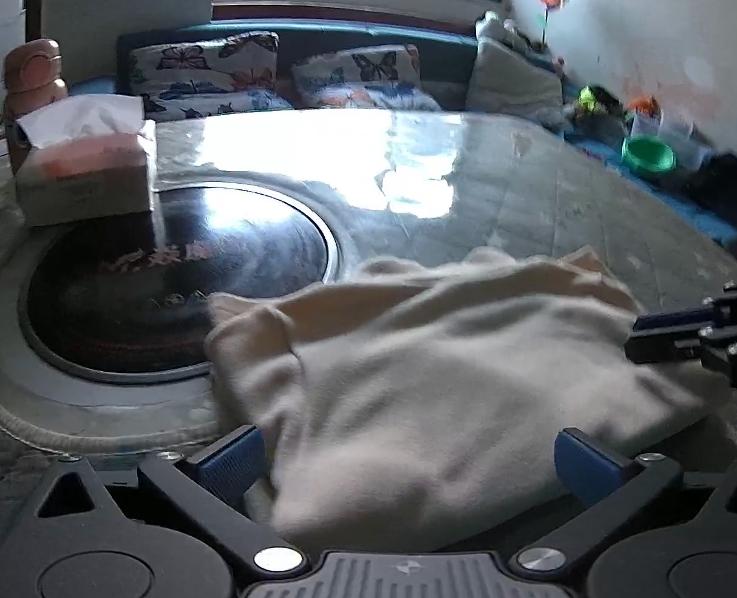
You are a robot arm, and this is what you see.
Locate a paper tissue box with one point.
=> (87, 174)
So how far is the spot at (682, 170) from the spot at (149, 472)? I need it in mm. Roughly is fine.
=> They're about 2111 mm apart.
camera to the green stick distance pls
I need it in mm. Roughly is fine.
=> I'd need a view that shows the green stick, and this one doesn't.
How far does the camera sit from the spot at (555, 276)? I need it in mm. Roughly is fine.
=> Approximately 286 mm.
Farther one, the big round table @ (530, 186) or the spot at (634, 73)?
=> The spot at (634, 73) is further away.
